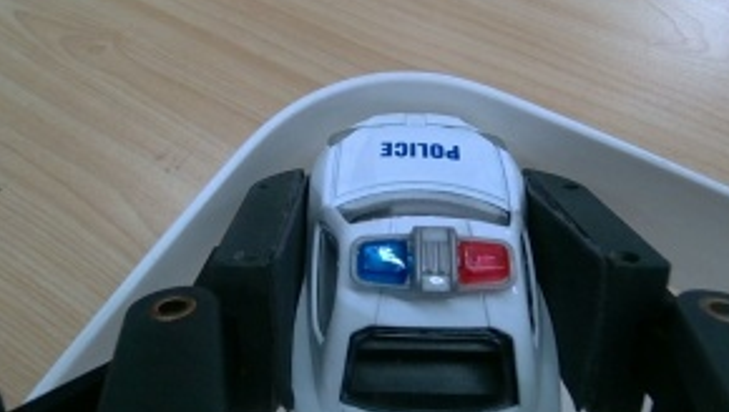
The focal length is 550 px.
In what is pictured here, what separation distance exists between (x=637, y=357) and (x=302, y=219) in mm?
56

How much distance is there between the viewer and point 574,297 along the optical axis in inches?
3.25

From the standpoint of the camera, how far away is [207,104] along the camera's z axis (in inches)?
11.02

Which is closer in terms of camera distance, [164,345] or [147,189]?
[164,345]

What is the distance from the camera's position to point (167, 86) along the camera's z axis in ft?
0.94

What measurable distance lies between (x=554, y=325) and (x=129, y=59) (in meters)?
0.28

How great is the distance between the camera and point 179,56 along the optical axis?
0.961 ft

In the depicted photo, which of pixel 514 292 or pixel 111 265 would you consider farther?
pixel 111 265

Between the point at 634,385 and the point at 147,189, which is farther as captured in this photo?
the point at 147,189

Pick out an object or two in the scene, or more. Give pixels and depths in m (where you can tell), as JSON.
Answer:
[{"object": "white toy police car", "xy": [421, 297], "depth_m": 0.085}, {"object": "white rectangular tub", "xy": [639, 177]}]

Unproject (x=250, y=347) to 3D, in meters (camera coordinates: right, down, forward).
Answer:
(-0.016, 0.020, 0.078)

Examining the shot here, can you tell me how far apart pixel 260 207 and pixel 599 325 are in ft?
0.18

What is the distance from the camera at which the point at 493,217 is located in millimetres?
94

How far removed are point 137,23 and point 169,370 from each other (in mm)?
292

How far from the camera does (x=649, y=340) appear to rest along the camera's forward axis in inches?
2.98

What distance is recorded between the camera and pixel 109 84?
0.29 meters

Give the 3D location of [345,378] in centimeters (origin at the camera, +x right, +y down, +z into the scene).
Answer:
(-0.3, 2.6, 8.2)

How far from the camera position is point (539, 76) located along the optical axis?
0.934ft
